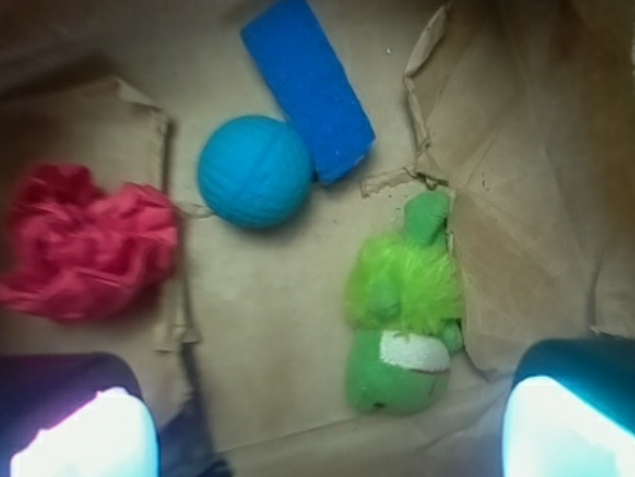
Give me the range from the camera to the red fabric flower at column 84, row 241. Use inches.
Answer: About 5.6 inches from the camera.
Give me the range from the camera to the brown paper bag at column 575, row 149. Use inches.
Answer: About 7.4 inches from the camera.
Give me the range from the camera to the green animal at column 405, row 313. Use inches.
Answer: About 6.2 inches from the camera.
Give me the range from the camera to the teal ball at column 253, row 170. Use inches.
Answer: About 6.1 inches from the camera.
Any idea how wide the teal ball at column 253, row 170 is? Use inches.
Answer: It's about 1.5 inches across.
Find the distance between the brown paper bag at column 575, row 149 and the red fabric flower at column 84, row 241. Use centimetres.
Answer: I get 17.9 centimetres.
